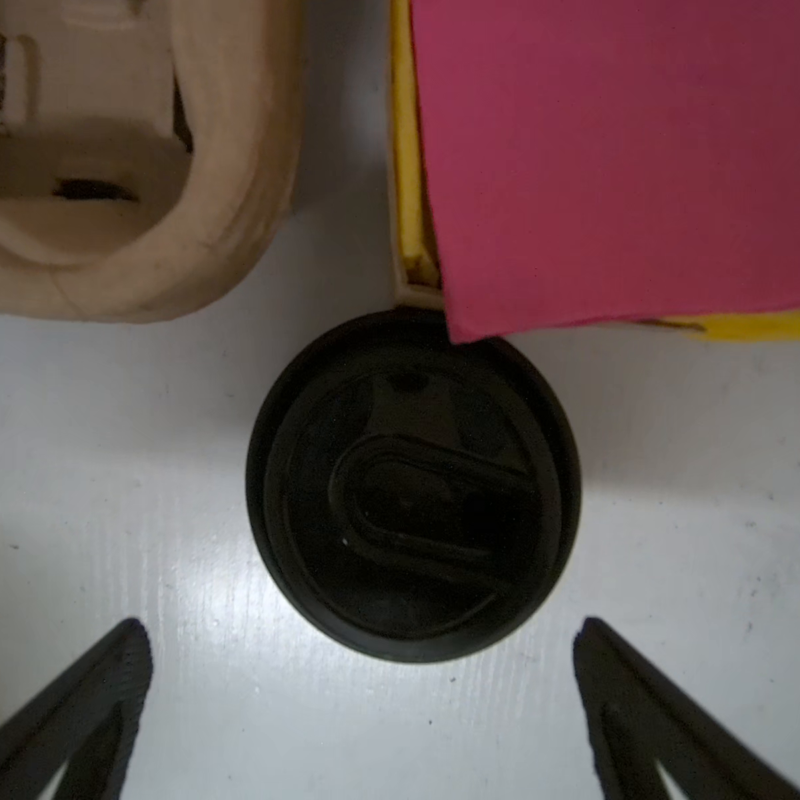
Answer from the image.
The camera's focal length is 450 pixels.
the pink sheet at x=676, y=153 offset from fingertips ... 6.0 centimeters right; 8.7 centimeters up; 3.1 centimeters forward
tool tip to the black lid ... 3.6 centimeters
